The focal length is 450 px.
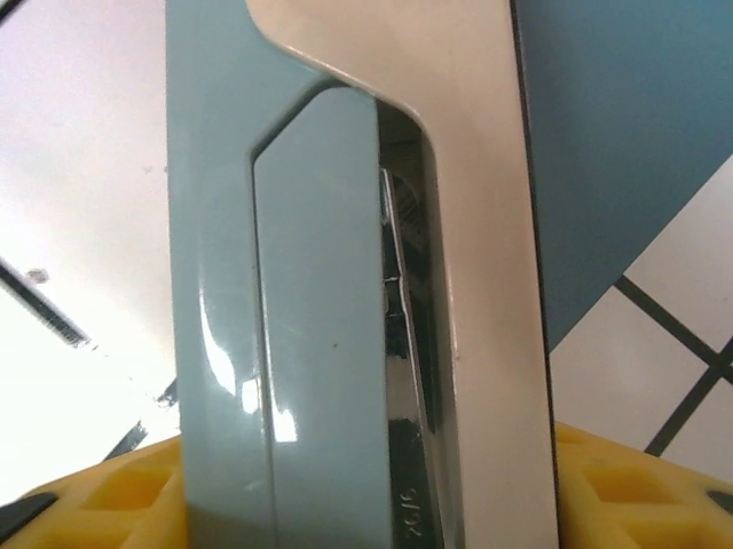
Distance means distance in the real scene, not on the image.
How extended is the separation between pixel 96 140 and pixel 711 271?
0.162 metres

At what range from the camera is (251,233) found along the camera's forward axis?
6.3 cm

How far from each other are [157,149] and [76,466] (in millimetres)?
81

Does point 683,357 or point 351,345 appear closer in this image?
point 351,345

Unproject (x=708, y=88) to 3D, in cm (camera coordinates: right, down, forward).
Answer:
(8.5, -4.8, 11.2)

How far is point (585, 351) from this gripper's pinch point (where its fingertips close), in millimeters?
59

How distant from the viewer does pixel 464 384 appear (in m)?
0.060

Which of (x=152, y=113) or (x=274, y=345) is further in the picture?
(x=152, y=113)

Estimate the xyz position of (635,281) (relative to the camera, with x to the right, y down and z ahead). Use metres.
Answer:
(0.069, 0.001, 0.115)

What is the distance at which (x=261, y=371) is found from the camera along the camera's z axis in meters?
0.062

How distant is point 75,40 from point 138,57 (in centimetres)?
1.7

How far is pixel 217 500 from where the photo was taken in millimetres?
63

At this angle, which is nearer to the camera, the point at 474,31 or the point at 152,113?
the point at 474,31

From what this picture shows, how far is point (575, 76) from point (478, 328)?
0.085 m

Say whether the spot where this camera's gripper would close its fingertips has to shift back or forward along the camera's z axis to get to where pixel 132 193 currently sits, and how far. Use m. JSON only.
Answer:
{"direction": "forward", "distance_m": 0.021}

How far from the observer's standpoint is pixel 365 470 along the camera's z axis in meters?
0.061

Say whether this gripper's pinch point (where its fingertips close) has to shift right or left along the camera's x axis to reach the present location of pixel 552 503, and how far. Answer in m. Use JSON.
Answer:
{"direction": "right", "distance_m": 0.023}

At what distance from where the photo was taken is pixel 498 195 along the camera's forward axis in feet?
0.205

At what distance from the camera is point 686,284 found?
115 mm

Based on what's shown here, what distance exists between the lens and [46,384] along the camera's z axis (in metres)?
0.110

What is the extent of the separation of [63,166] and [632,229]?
0.145 meters

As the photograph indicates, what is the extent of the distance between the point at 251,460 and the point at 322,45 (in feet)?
0.192

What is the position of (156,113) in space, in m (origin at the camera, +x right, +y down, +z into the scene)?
(-0.054, -0.043, 0.116)

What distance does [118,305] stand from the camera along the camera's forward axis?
112 millimetres

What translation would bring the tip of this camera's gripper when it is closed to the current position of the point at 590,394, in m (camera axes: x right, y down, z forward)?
(0.054, -0.006, 0.019)
